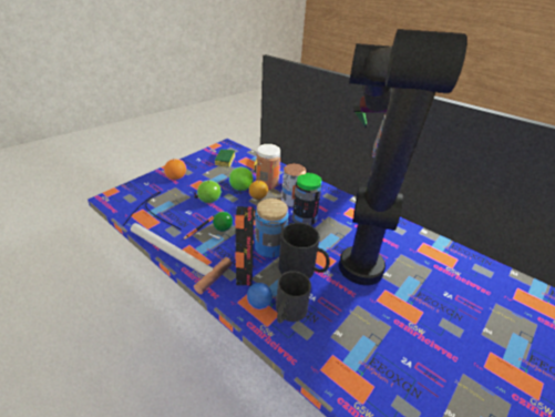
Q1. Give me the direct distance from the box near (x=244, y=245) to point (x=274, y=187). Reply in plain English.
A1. Around 43.9 centimetres.

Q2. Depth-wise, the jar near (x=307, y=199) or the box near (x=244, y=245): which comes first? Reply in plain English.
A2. Going with the box.

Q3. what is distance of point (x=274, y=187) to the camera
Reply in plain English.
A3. It's roughly 120.3 centimetres from the lens.

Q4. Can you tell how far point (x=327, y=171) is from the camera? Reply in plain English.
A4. About 151.7 centimetres from the camera.

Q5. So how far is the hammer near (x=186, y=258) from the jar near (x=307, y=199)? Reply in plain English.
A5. That's roughly 35.8 centimetres.

